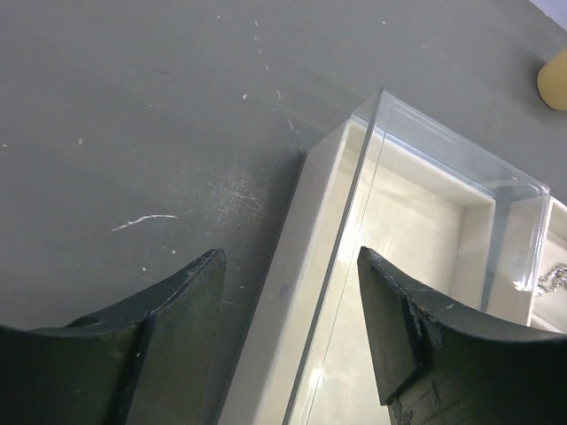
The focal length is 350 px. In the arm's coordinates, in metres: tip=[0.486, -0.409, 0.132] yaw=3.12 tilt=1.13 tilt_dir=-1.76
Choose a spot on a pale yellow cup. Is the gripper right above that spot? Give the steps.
Pale yellow cup: at (552, 77)
Where the gripper would land: (242, 272)
Error right in the image ≈ 0.352 m
Error up in the image ≈ 0.228 m
Image right, in the arm's axes = (cos(yaw), sin(yaw)) = (cos(3.12), sin(3.12)) = (-1.000, 0.022)
Image up, in the arm's axes = (-sin(yaw), cos(yaw)) = (-0.022, -1.000)
Move = error right * image right + error up * image up = 0.352 * (-1.000, 0.022) + 0.228 * (-0.022, -1.000) = (-0.357, -0.220) m
New position = tip + move = (0.486, -0.409) + (-0.357, -0.220) = (0.129, -0.629) m
Distance to move = sqrt((-0.357)^2 + (-0.220)^2) = 0.419 m
Lined up (within 0.02 m)? 0.419 >= 0.02, so no
